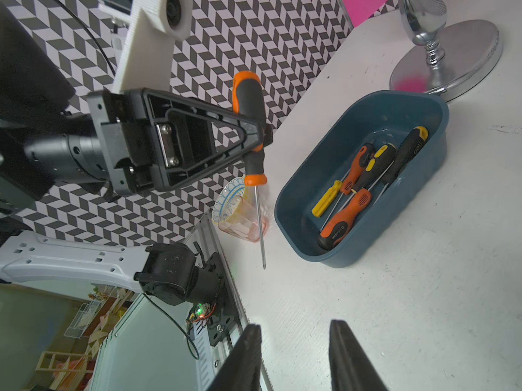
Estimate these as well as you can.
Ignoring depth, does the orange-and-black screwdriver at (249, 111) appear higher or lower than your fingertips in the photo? higher
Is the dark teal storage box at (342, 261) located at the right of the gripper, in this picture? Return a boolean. true
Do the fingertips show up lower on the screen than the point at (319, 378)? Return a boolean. false
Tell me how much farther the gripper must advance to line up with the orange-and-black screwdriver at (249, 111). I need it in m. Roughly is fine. 0.11 m
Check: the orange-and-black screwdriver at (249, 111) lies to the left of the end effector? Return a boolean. true
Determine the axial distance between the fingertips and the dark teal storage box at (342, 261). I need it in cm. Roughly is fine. 15 cm
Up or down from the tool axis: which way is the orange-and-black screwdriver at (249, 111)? up
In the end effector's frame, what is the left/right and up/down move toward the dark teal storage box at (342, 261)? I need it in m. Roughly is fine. right: 0.07 m, down: 0.09 m
